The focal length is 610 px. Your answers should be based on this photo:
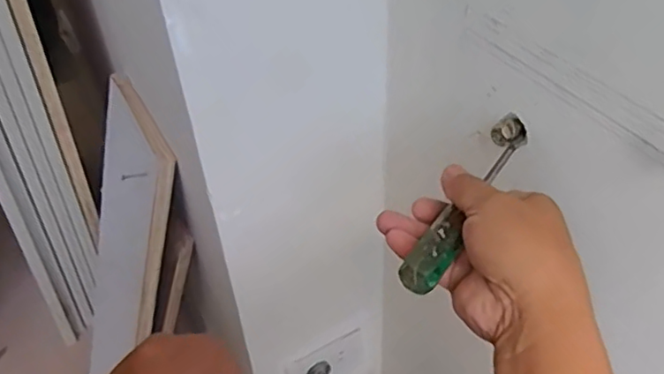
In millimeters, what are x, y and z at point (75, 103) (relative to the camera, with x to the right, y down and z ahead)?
(-856, -278, 2021)

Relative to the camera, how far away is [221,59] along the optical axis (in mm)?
501

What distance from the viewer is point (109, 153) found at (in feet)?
2.967

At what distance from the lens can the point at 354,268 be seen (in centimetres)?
73.7

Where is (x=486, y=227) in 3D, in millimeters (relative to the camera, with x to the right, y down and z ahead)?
(85, 22, 331)

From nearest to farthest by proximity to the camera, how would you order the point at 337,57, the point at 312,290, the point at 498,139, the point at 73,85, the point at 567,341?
the point at 567,341 < the point at 498,139 < the point at 337,57 < the point at 312,290 < the point at 73,85

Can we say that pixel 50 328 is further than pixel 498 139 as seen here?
Yes

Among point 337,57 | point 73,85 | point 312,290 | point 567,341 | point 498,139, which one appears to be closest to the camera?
point 567,341

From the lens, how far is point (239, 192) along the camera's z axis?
57.7 cm

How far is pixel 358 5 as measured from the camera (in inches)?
20.70

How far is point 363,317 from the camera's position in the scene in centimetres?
83.0

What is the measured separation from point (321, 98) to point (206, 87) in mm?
111

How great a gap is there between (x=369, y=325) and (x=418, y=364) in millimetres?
302

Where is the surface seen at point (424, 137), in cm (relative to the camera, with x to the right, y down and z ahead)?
(9.8, -5.3, 64.3)

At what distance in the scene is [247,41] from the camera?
505mm

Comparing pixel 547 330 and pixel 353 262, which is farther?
pixel 353 262

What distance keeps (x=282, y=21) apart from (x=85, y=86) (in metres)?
1.697

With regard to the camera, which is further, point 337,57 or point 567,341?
point 337,57

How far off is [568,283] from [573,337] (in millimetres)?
27

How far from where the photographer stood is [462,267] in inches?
14.56

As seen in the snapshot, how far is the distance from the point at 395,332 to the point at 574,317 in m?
0.841

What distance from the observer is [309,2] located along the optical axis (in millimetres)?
508

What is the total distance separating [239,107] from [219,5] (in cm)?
9.4
